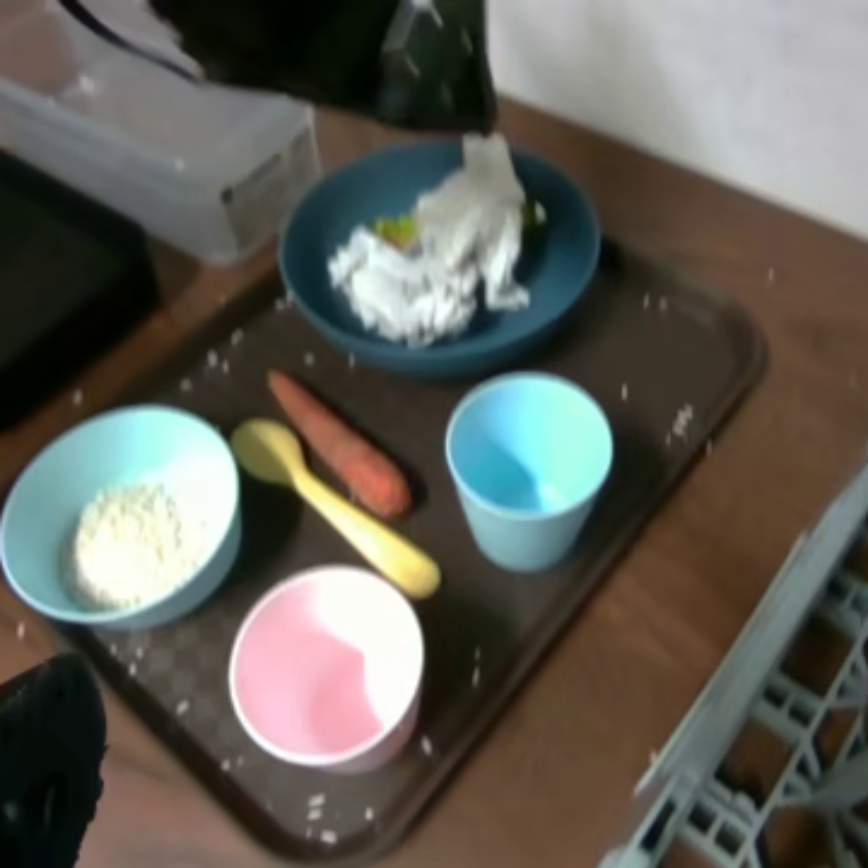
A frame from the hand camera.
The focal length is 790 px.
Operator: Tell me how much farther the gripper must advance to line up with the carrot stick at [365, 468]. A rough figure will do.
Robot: 304 millimetres
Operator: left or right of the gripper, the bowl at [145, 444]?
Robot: left
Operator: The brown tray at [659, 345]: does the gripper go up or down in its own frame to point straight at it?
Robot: down
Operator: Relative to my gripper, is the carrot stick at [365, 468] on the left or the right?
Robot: left
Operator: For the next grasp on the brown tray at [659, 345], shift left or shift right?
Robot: right
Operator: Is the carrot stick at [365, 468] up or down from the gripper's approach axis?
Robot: down
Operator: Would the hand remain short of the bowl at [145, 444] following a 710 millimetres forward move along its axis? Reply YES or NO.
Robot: NO
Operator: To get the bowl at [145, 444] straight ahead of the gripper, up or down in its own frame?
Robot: down
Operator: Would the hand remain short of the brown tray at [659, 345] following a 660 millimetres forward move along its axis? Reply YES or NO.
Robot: NO
